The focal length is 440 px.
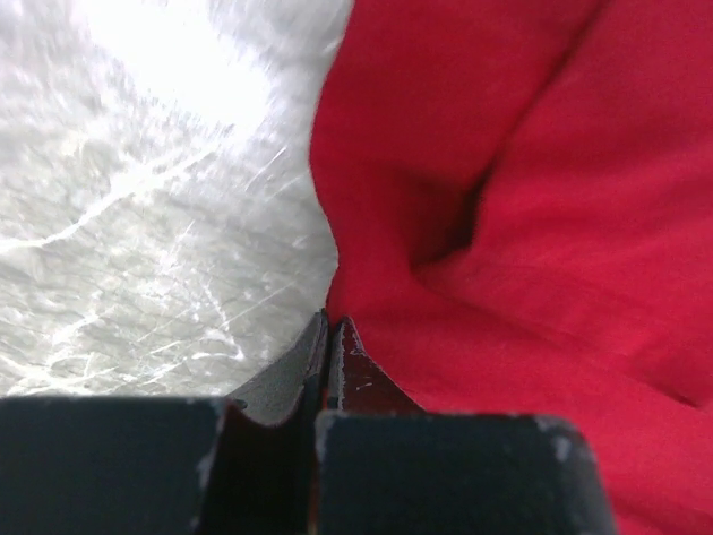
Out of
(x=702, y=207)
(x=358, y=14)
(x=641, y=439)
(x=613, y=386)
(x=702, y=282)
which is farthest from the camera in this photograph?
(x=641, y=439)

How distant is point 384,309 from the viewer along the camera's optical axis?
0.195 metres

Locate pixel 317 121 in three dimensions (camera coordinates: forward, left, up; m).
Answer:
(0.154, 0.014, 0.051)

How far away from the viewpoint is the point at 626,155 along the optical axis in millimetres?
163

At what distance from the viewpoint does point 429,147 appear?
0.529 feet

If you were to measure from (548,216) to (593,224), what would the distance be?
0.021 m

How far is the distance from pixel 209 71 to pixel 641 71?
142mm

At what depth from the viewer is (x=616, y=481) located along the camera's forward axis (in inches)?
10.89

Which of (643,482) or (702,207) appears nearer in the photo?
(702,207)

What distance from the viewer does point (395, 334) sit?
7.91 inches

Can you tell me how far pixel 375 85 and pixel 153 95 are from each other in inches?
2.90

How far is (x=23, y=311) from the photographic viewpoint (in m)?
0.189

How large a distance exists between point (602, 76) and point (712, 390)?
19.1 cm

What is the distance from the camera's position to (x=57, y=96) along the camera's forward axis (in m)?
0.143

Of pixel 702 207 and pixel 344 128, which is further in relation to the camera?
pixel 702 207

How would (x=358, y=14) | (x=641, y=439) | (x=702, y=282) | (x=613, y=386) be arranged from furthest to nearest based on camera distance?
(x=641, y=439)
(x=613, y=386)
(x=702, y=282)
(x=358, y=14)

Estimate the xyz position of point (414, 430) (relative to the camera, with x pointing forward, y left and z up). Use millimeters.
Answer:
(32, -4, -12)

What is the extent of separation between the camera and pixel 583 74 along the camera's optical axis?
14.7 centimetres

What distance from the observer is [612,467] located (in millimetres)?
270

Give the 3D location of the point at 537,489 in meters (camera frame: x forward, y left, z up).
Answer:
(0.030, -0.012, -0.015)

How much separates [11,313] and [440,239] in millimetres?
188

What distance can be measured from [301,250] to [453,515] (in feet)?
0.517

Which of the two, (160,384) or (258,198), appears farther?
(160,384)
